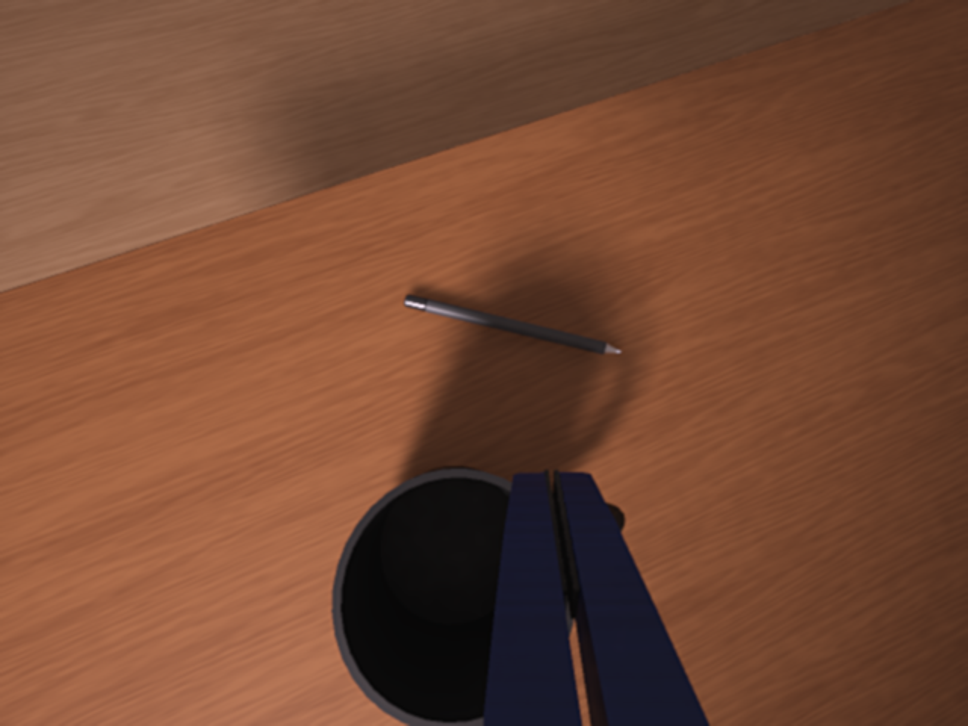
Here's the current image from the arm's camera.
Query: What distance separates the mug located at [425, 595] from the camera? Report lengths in centimetres.
Result: 24.7 cm.
Query: The mug located at [425, 595], left or right of the fingertips, and how much? Report lengths in centimetres.
Result: 4.5 cm left.
Query: Where is the surface at [238, 449] left-right relative to the gripper fingers, and how far? Report lengths in centimetres.
Result: 15.3 cm left.
Query: Can you tell me the distance from the gripper's fingers to the pen located at [508, 324]? Report lengths in centimetres.
Result: 19.6 cm.
Query: How far to the left or right of where the gripper is pointing is the surface at [794, 383]? Report lengths in centimetres.
Result: 18.4 cm right.
